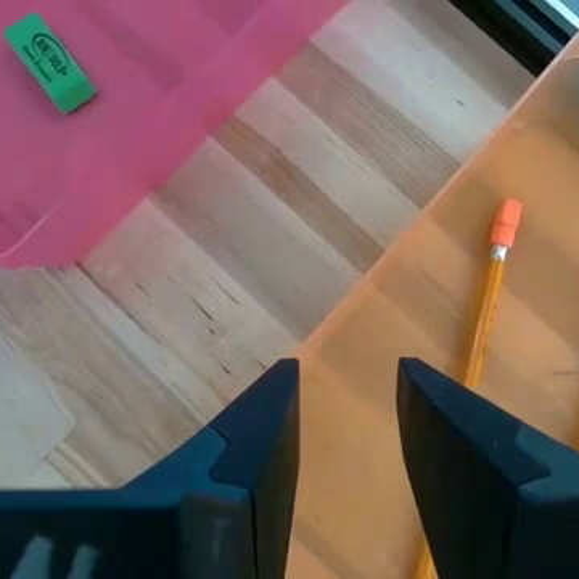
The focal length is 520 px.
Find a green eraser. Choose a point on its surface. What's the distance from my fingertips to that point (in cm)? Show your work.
Where the fingertips would meet: pixel (357, 380), depth ≈ 10.9 cm
Green eraser: pixel (45, 65), depth ≈ 24.7 cm
Ahead = object depth - fingertip depth = 24.7 - 10.9 = 13.8 cm
Right of the fingertips ≈ -13.5 cm
Down from the fingertips ≈ -12.7 cm
Distance = √(ahead² + right² + down²) = √(13.8² + (-13.5)² + (-12.7)²) = 23.1 cm
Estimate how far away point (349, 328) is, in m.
0.250
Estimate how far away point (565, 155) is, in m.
0.266
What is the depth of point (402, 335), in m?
0.251
